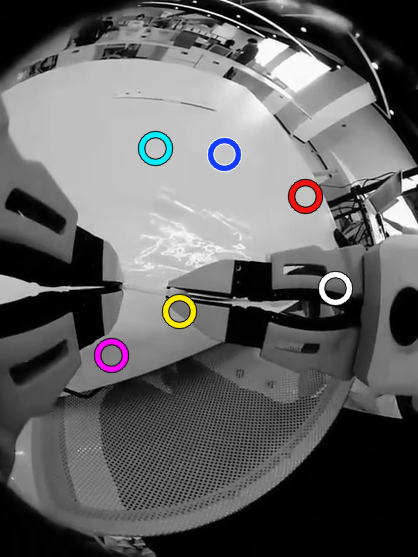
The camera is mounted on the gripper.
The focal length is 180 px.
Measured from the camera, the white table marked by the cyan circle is 10 in away.
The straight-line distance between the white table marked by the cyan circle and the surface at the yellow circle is 12 in.
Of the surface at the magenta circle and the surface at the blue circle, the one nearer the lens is the surface at the magenta circle.
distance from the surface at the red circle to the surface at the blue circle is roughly 12 in
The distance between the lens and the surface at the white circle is 3 in.
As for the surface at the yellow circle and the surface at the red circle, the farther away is the surface at the red circle.
